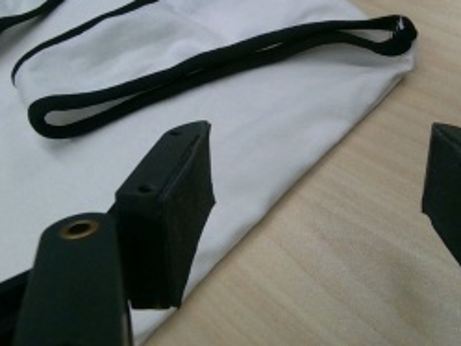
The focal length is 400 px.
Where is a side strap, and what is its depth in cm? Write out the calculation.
Pixel: (265, 49)
Edges: (31, 120), (411, 24)
Span in the image = √((411 - 31)² + (120 - 24)²) = 392 px
Real span ≈ 17.6 cm
Depth = focal length × real span / span in the image = 400 × 17.6 / 392 = 18.0 cm
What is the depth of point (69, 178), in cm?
17.9
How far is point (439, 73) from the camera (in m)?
0.184
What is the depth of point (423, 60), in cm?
18.9
